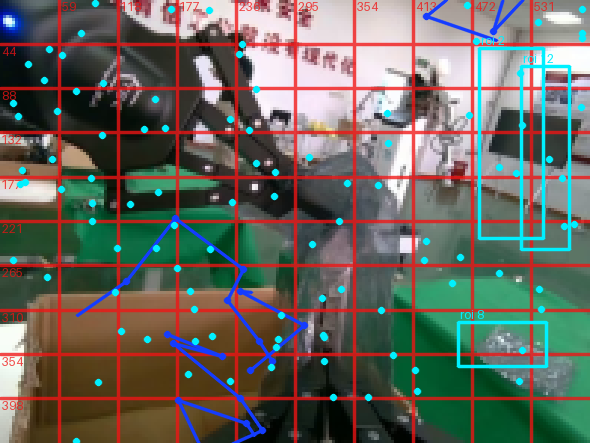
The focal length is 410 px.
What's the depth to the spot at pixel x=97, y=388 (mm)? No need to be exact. 475 mm.
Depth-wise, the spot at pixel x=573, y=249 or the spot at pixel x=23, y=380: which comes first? The spot at pixel x=23, y=380.
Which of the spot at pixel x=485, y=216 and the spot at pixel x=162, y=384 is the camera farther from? The spot at pixel x=485, y=216.
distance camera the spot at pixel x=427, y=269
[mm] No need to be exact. 3380 mm.
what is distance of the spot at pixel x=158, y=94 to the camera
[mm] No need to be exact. 203 mm.
